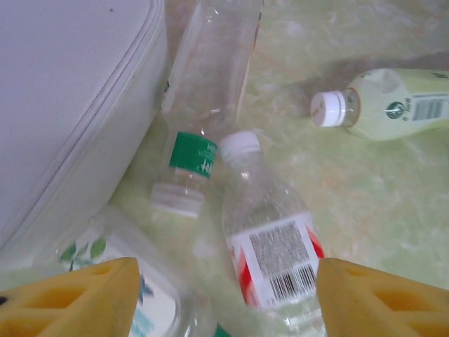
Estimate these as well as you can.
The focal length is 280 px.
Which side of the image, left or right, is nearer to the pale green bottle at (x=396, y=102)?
right
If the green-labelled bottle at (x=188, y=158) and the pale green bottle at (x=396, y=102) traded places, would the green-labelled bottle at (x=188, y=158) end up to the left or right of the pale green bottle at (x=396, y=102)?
right
